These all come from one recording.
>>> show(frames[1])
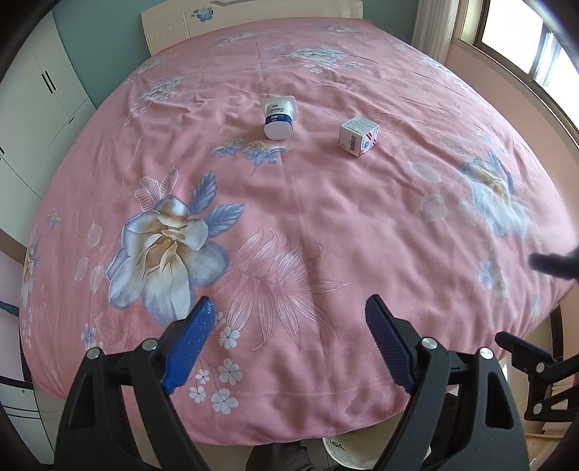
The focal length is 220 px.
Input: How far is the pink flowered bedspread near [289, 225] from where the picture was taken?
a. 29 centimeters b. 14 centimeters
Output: a
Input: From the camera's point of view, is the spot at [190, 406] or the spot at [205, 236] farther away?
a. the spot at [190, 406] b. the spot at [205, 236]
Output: b
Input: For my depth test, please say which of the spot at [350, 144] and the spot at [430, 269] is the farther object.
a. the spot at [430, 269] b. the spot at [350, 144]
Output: b
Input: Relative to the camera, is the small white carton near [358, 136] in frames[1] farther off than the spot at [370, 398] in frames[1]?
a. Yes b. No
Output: a
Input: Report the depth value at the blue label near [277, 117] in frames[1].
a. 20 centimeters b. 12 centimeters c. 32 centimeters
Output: c
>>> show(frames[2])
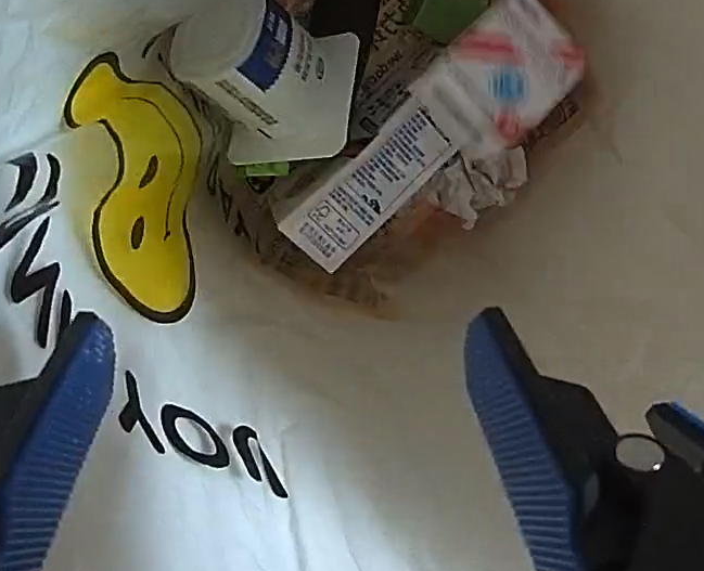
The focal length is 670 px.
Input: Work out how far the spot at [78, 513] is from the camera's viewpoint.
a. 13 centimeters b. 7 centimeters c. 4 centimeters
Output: a
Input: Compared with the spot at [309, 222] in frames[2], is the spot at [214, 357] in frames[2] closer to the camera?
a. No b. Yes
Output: b
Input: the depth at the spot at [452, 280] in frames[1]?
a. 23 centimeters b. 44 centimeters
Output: a
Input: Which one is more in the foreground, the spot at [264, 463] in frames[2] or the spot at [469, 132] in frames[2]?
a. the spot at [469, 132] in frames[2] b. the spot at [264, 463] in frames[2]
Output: b
